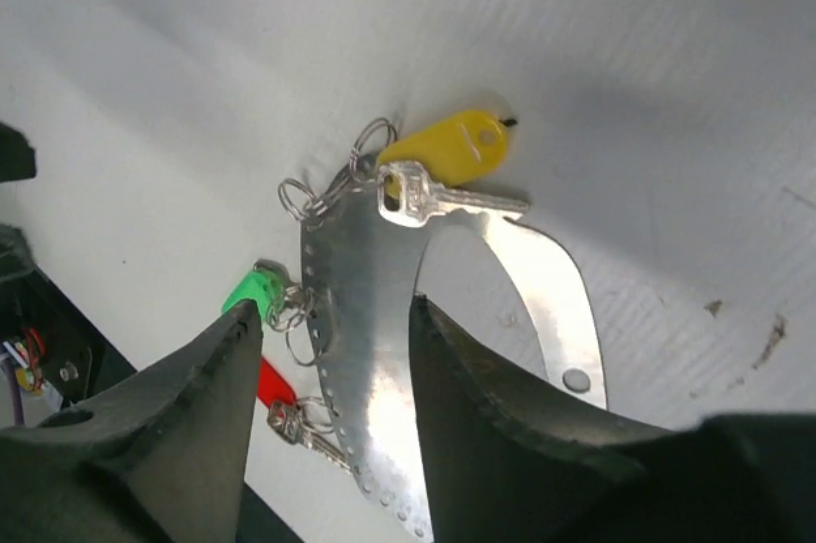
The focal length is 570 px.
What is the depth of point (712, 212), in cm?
15.2
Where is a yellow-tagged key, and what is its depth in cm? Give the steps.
Position in the image: (458, 148)
Endpoints: (433, 126), (459, 184)
Apparent size = sqrt((459 - 433)^2 + (184 - 126)^2) = 64 px
Actual size: about 2.1 cm
Distance from the camera = focal length * actual size / apparent size = 570 * 2.1 / 64 = 18.7 cm
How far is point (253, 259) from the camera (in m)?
0.261
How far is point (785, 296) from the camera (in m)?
0.148
